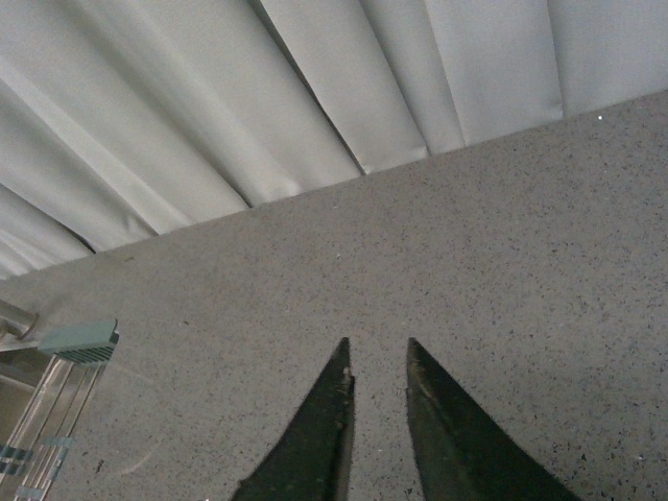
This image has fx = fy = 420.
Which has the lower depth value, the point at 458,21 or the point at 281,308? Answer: the point at 458,21
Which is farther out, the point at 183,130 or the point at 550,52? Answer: the point at 183,130
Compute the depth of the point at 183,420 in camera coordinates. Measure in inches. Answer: 16.9 inches
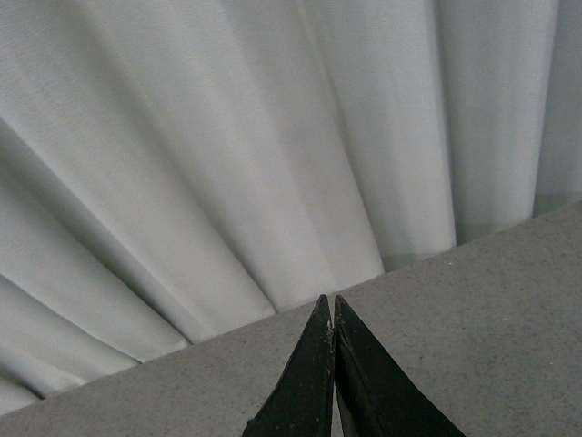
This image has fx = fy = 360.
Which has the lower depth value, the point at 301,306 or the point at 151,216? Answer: the point at 151,216
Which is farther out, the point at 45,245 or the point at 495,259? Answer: the point at 495,259
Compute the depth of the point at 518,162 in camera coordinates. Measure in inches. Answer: 17.5 inches
